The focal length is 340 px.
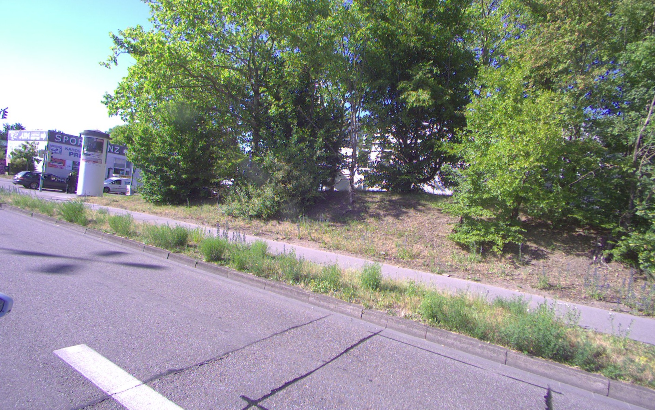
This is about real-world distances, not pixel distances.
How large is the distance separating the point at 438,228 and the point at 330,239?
147 inches

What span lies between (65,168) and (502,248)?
56.7 metres

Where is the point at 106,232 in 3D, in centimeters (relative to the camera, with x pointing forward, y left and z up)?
(964, 636, -51)

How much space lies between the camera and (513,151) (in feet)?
30.1

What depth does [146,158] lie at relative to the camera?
1718 cm

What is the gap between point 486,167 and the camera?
9.58 metres

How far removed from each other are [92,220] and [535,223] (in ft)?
48.0

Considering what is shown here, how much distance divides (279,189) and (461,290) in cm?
845

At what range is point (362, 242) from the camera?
409 inches

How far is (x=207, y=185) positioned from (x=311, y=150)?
585 centimetres

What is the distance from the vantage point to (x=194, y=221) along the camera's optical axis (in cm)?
1418

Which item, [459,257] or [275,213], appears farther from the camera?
[275,213]

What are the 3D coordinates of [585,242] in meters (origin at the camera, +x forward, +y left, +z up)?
(9.65, -7.35, -0.78)

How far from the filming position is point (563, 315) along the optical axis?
5.69m

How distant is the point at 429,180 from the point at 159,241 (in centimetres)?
1244

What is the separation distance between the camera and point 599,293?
739cm

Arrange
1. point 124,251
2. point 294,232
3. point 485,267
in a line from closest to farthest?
point 124,251 < point 485,267 < point 294,232

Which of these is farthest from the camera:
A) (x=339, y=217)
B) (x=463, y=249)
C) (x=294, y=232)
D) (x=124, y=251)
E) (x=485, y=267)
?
(x=339, y=217)

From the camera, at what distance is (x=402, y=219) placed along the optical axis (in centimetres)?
1266

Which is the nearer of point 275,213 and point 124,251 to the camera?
point 124,251

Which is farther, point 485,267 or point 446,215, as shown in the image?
point 446,215

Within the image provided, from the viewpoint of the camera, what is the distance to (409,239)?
1113 cm

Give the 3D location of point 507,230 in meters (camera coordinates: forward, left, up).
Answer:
(9.50, -5.03, -0.43)
